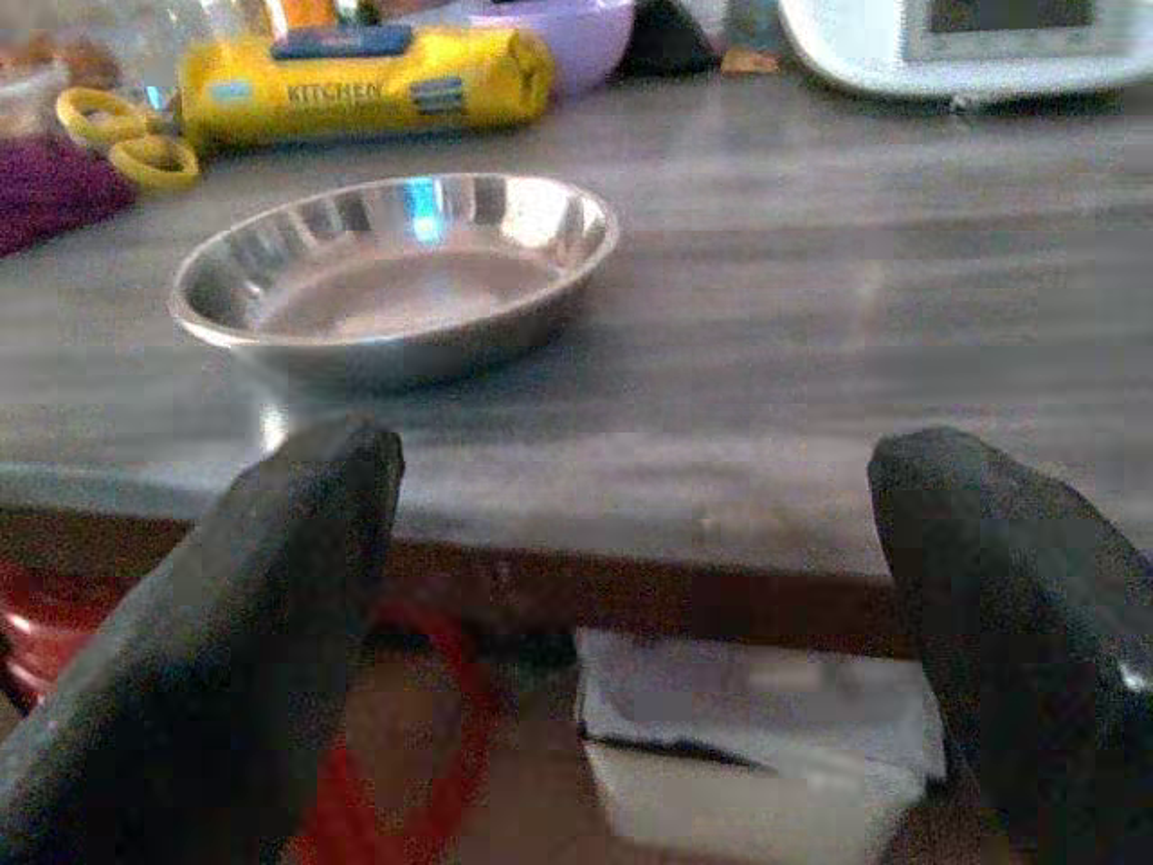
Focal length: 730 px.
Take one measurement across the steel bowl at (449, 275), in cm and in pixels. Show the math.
Real span ~ 13.8 cm
Endpoints: (174, 317), (611, 251)
Span in pixels = sqrt((611 - 174)**2 + (317 - 251)**2) = 442 px
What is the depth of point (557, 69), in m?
0.57
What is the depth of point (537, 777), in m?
0.86
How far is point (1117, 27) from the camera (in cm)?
40.2
